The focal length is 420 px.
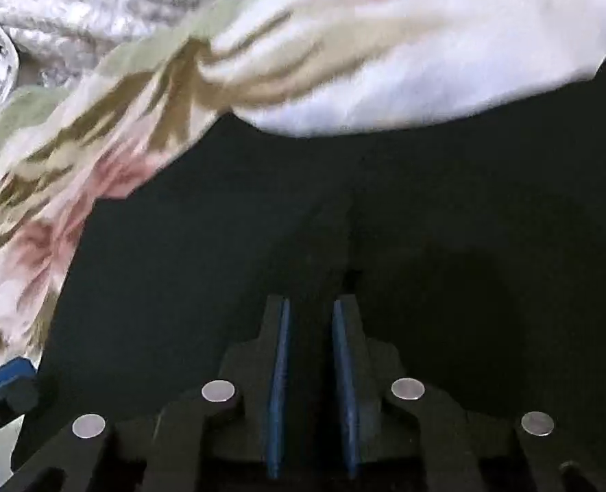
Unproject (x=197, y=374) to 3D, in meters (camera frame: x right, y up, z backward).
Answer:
(-0.043, -0.053, -0.163)

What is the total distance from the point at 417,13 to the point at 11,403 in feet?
1.020

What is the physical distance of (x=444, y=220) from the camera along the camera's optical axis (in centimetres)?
13.6

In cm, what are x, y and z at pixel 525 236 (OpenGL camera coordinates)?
(6.9, 0.2, -11.8)

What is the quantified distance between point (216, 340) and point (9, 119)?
0.538m

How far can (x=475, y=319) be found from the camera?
4.57 inches

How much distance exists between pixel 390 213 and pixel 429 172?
0.021 meters

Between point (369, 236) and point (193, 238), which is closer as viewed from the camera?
point (369, 236)

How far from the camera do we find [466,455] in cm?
6.3

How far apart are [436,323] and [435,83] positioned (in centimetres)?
12.2

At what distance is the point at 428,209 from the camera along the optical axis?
142 millimetres

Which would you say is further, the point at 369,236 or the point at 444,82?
the point at 444,82

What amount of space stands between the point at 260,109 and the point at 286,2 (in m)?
0.107

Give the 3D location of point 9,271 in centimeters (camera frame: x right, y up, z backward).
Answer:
(-28.5, -3.3, -34.0)

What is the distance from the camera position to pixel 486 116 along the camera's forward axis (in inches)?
5.65

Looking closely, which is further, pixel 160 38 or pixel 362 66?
pixel 160 38

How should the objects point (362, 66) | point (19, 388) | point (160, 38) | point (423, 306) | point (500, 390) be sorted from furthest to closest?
1. point (160, 38)
2. point (362, 66)
3. point (19, 388)
4. point (423, 306)
5. point (500, 390)

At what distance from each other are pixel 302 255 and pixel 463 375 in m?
0.076

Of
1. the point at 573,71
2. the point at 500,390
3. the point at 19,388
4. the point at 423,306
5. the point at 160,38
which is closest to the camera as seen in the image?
the point at 500,390

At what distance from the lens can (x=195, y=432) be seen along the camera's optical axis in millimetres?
70

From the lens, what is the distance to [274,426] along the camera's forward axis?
0.077 m

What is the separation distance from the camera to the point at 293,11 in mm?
273

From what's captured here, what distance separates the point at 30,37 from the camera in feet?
1.534
